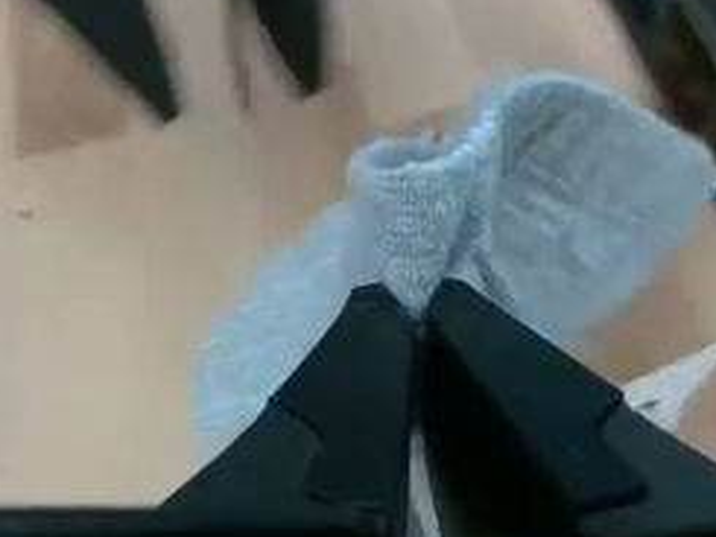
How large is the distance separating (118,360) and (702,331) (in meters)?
0.180

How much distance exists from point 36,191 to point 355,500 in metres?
0.309

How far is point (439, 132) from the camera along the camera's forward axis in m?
0.333

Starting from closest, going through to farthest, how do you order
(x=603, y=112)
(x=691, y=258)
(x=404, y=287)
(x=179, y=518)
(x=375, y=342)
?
(x=179, y=518) < (x=375, y=342) < (x=404, y=287) < (x=603, y=112) < (x=691, y=258)

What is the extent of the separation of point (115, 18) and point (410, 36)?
144 mm

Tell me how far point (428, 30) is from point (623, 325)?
13.7 cm

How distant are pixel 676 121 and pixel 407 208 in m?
0.228

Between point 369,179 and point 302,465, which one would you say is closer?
point 302,465

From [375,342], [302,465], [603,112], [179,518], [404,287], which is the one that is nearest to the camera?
[179,518]

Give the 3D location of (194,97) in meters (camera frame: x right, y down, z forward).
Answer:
(-0.063, -0.066, 0.356)

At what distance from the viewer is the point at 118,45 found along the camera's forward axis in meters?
0.243

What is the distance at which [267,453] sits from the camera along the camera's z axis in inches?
2.66

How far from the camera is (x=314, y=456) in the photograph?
68 millimetres

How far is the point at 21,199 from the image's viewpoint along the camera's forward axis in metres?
0.343

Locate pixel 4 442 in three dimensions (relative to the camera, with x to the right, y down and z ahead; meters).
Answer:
(-0.111, 0.054, 0.297)

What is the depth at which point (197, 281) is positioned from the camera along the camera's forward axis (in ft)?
1.036

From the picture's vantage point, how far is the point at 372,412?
0.074m

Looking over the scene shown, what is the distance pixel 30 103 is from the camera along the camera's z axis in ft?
1.201

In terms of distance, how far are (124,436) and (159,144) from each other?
0.112 meters

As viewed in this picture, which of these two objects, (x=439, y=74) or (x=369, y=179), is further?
(x=439, y=74)

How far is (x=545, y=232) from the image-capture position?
150mm

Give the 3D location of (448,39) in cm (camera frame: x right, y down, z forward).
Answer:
(3.4, -8.7, 35.4)
